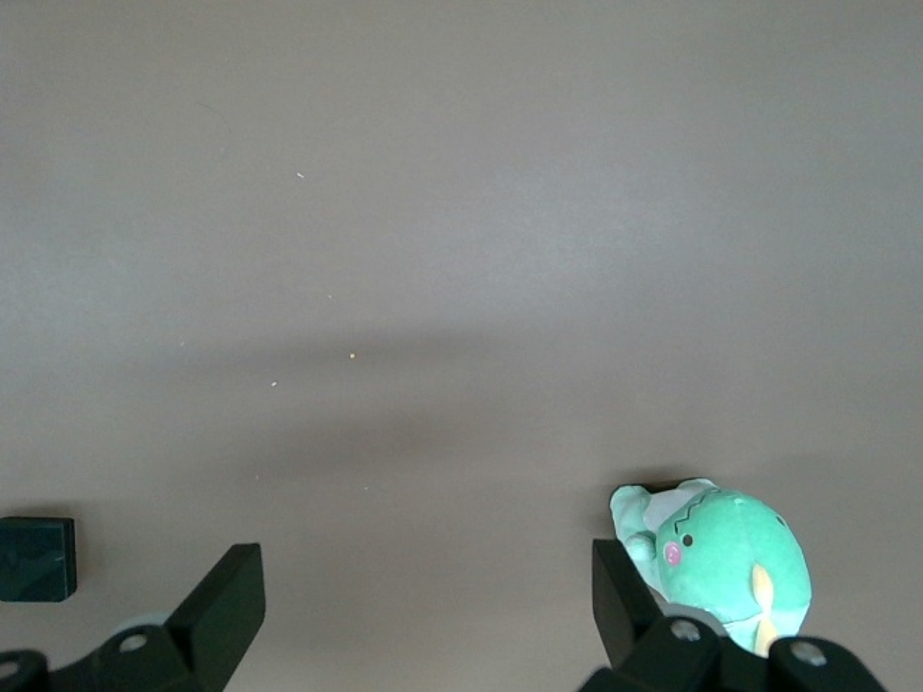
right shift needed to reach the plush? Yes.
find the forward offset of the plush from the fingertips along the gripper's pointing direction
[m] 0.210
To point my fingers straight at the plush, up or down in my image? down
